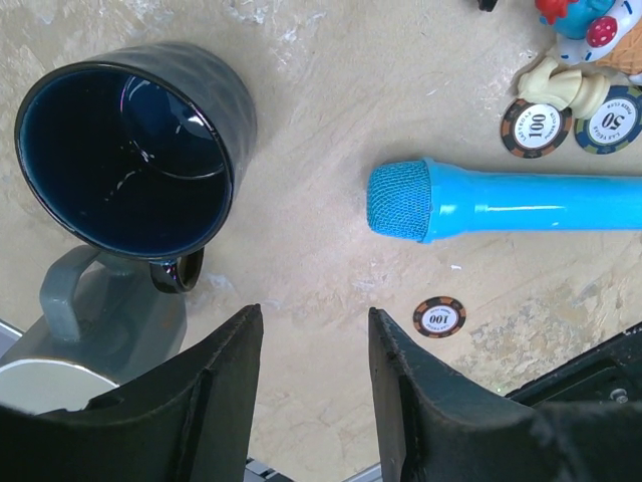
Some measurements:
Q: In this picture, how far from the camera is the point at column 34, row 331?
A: 22.4 cm
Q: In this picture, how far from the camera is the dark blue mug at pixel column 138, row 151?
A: 25.7 cm
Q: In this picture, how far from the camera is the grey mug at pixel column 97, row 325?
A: 22.9 cm
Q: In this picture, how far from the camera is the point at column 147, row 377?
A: 8.8 cm
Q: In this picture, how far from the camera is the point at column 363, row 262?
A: 30.4 cm
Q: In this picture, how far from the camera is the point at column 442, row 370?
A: 8.9 cm
